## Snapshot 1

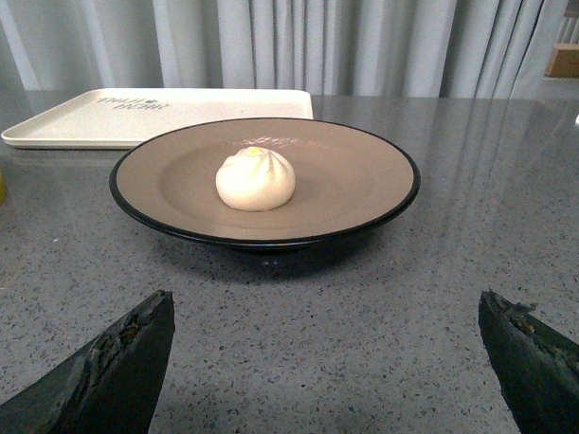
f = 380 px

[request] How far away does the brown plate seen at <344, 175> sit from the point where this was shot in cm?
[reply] approximately 31.8 centimetres
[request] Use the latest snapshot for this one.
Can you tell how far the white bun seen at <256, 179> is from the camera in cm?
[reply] approximately 25.7 centimetres
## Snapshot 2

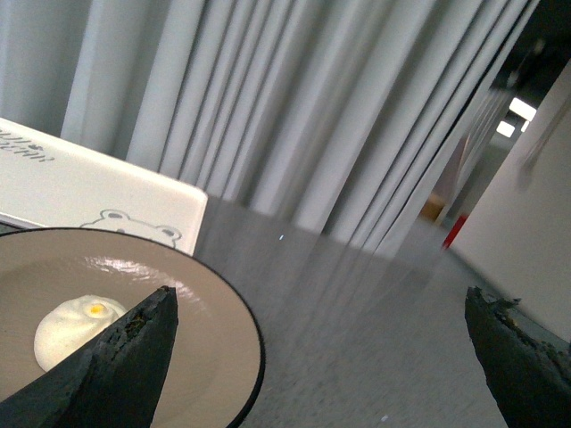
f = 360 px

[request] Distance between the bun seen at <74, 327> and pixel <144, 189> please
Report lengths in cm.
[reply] approximately 39.2 centimetres
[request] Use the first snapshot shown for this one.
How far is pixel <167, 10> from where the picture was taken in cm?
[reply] approximately 62.5 centimetres
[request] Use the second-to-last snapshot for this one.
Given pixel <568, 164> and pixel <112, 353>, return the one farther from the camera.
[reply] pixel <568, 164>
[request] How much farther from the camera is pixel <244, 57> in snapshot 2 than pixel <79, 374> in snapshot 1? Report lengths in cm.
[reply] 50.5 centimetres
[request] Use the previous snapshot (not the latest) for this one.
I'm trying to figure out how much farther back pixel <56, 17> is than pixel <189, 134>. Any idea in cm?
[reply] approximately 33.7 centimetres
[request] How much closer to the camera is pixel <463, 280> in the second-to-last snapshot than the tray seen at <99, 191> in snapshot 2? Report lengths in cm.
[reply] 26.3 centimetres
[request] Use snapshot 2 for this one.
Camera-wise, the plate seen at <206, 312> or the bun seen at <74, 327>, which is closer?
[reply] the bun
